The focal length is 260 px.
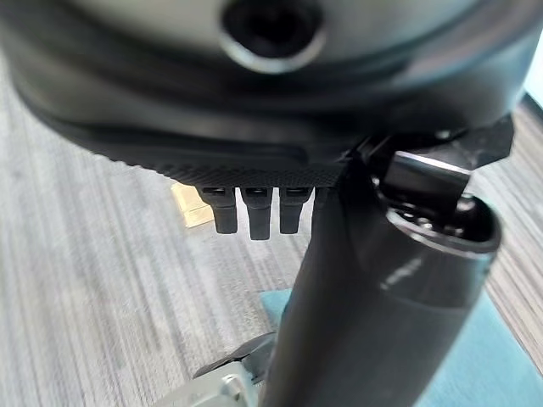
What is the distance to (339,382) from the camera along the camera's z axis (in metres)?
0.070

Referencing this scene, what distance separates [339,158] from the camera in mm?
67

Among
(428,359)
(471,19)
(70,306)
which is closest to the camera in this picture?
(471,19)

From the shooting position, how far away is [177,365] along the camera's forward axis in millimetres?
556

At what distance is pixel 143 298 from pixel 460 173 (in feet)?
2.230

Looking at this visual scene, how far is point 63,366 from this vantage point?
1.710ft

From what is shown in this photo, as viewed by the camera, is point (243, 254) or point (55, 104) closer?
point (55, 104)

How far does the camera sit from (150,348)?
561 mm

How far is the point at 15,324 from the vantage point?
0.531 meters

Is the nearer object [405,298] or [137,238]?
[405,298]

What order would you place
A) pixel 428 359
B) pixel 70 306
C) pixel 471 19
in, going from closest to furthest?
pixel 471 19
pixel 428 359
pixel 70 306

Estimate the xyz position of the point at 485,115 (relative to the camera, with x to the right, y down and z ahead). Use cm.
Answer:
(4.1, -2.0, 5.2)

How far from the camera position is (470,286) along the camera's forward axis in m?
0.052

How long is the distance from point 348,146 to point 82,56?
0.175 feet

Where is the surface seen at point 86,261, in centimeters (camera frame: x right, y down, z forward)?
(-46.1, 11.2, 59.9)

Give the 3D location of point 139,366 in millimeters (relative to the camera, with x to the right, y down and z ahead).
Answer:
(-306, 326, 545)

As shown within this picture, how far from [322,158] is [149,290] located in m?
0.655

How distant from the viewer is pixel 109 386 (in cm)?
52.4

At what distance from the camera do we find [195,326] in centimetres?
58.6

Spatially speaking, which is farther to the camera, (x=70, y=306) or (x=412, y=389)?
(x=70, y=306)

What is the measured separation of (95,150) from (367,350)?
0.081m

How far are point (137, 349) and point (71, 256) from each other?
0.877 ft
